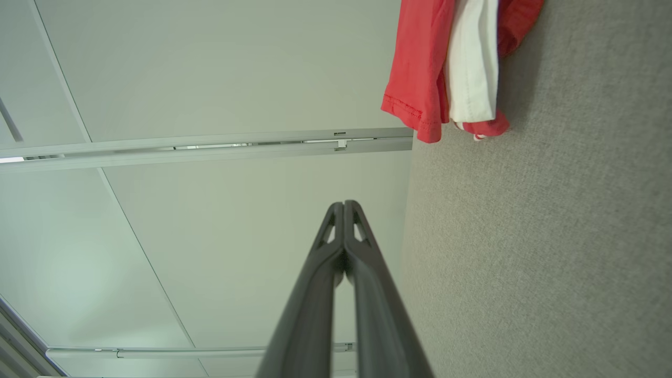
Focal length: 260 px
Between the garment @ [451, 63] and the point at [66, 28], the nearer to the camera turns out to be the garment @ [451, 63].
A string stretched from the garment @ [451, 63] to the point at [484, 94] would measure 33 mm.
From the camera's viewpoint, the farther of the point at [436, 53] and the point at [490, 70] is the point at [436, 53].
The distance between the lens and the point at [566, 41] is 122 mm.
The distance from the camera to the point at [557, 163] is 134 mm.
